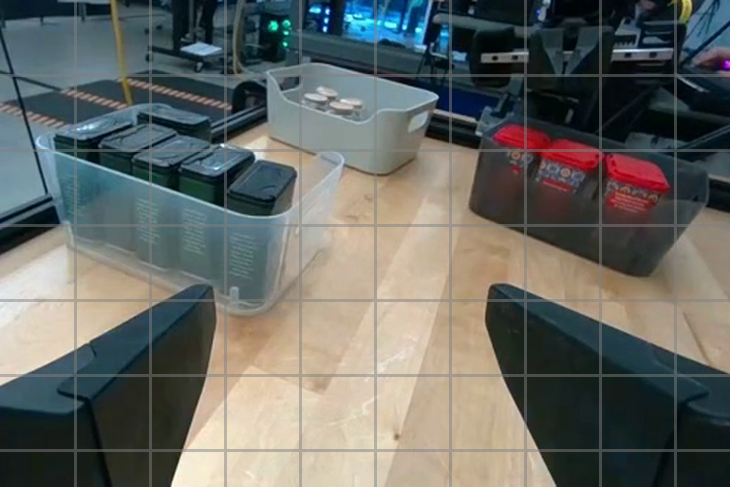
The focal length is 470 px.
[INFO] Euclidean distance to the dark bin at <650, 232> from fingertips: 41.7 cm
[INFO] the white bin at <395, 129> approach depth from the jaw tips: 43.8 cm
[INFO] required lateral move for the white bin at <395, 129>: right
